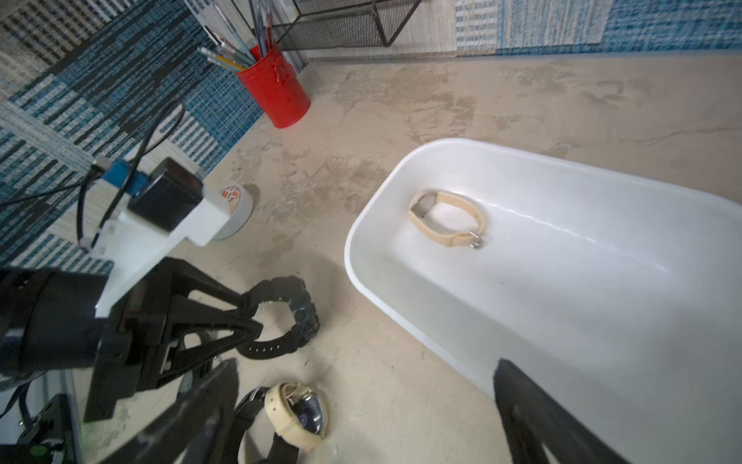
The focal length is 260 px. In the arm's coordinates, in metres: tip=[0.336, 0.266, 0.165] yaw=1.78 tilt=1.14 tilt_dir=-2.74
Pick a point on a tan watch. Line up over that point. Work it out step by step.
Tan watch: pixel (426, 198)
Going straight down, the gripper lands at: (437, 411)
Gap right in the picture ≈ 0.020 m (as if seen from straight overhead; perspective puts the point's pixel left of the landing spot)
Gap up in the picture ≈ 0.178 m
Picture right, in the arm's axes = (cos(yaw), sin(yaw)) = (cos(1.78), sin(1.78)) = (-0.208, 0.978)
Picture up, in the arm's axes = (-sin(yaw), cos(yaw)) = (-0.978, -0.208)
Move = gap right × picture right + gap up × picture up = 0.020 × (-0.208, 0.978) + 0.178 × (-0.978, -0.208) = (-0.178, -0.017) m
Goal = tip + move = (0.336, 0.266) + (-0.178, -0.017) = (0.158, 0.249) m
Length of the move = √((-0.178)² + (-0.017)²) = 0.179 m
Already lined up (within 0.02 m)? 0.179 ≥ 0.02, so no
